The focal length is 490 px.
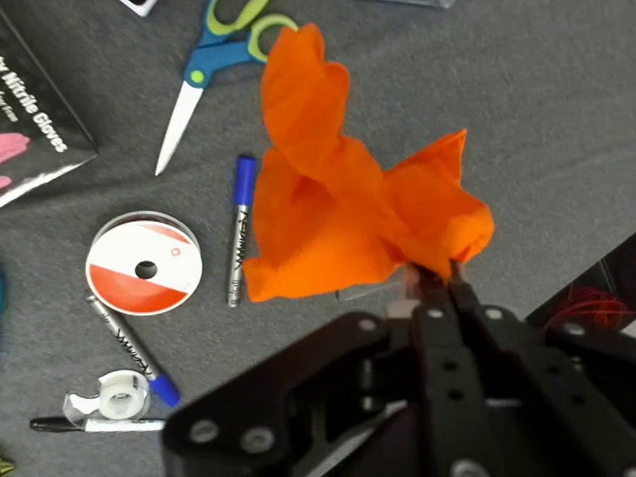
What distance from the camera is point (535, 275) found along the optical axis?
638mm

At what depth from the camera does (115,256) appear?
44.8 centimetres

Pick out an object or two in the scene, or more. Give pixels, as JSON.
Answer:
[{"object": "glove", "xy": [332, 206]}]

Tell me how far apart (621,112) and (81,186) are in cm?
58.9

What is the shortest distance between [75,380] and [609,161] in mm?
663

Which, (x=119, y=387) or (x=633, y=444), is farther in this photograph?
(x=119, y=387)

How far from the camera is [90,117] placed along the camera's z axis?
415mm

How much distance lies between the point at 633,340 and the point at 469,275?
1.665ft

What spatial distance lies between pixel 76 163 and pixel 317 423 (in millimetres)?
353

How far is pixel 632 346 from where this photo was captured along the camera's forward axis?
4.25 inches

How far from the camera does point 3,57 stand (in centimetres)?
34.7

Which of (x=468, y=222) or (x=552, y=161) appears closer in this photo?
(x=468, y=222)

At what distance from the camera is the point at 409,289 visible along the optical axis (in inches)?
6.25

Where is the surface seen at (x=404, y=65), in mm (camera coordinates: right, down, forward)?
(84, -167, 465)

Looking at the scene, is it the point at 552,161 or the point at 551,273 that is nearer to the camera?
the point at 552,161

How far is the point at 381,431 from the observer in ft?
0.29

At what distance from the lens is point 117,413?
1.733 feet

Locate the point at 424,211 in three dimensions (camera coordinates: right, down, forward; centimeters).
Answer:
(3.5, -0.9, 15.9)
